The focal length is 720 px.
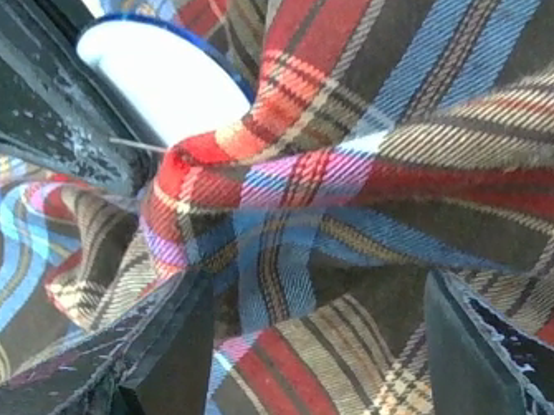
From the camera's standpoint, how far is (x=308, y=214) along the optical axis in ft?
0.45

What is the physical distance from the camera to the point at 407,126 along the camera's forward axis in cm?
12.9

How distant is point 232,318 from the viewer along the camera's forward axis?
0.547ft

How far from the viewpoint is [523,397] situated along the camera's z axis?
0.269 feet

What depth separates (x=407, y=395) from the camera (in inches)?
7.25

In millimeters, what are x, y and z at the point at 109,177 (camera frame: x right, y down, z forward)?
(-32, -6, 142)

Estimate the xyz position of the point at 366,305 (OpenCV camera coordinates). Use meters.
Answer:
(0.025, 0.027, 0.197)

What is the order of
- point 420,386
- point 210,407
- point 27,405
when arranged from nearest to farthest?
point 27,405 < point 420,386 < point 210,407

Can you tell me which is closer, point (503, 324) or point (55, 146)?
point (503, 324)

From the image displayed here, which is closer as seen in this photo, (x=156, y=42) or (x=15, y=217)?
(x=156, y=42)

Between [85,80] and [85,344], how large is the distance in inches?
2.06

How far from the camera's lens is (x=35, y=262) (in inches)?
10.81

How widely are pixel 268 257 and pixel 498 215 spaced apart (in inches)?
1.90

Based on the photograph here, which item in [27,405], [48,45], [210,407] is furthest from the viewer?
[210,407]

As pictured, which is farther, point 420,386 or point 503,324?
point 420,386

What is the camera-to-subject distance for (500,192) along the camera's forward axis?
14.0 centimetres

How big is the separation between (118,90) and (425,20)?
0.06 meters

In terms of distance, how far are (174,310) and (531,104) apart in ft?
0.24

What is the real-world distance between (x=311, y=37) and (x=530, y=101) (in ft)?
0.14

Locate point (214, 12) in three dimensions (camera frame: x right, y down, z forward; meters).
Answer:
(-0.019, -0.060, 0.219)

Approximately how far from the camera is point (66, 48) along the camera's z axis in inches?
5.23

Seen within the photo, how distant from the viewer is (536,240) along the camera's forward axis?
141mm

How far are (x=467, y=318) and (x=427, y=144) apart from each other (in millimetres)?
33
